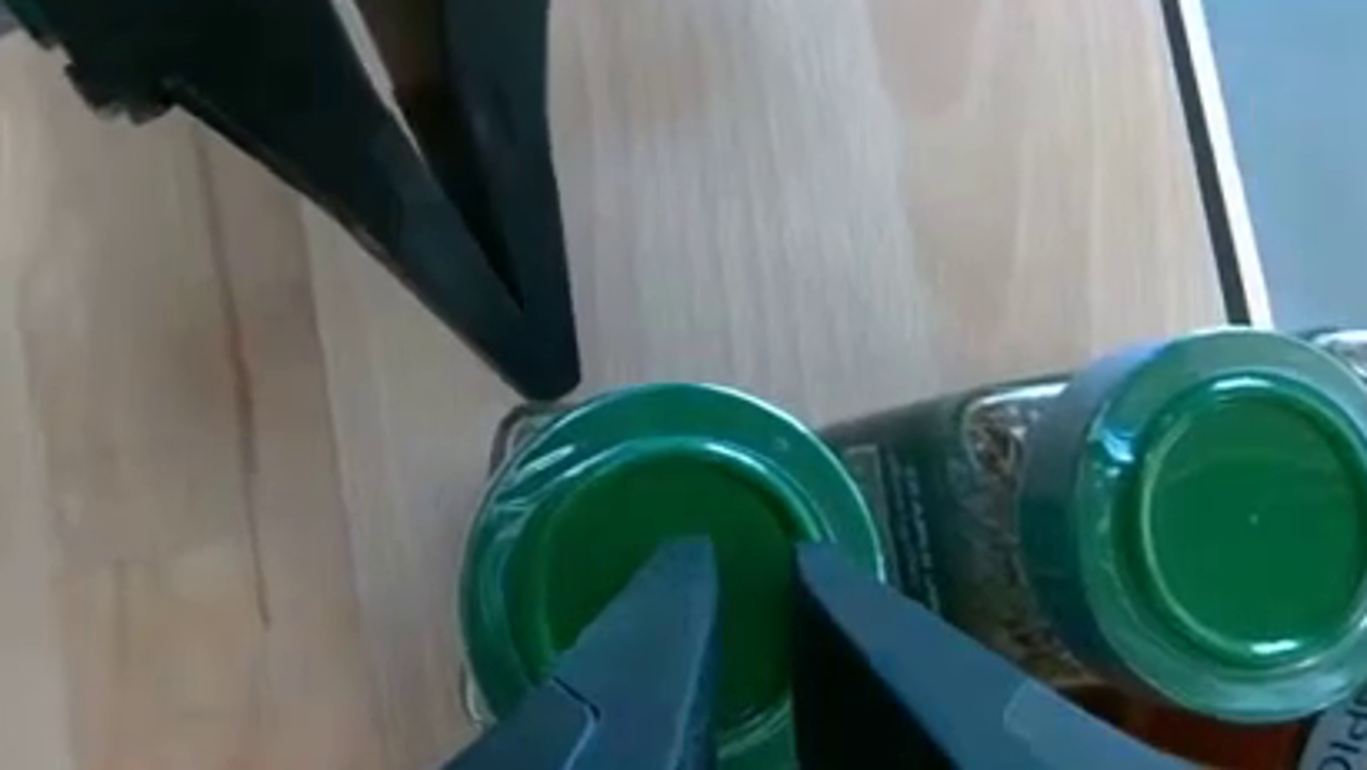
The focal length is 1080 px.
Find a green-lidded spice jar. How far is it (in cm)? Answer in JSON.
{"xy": [1151, 515], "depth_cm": 11.7}
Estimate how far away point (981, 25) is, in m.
0.24
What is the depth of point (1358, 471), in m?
0.12
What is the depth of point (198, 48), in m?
0.12
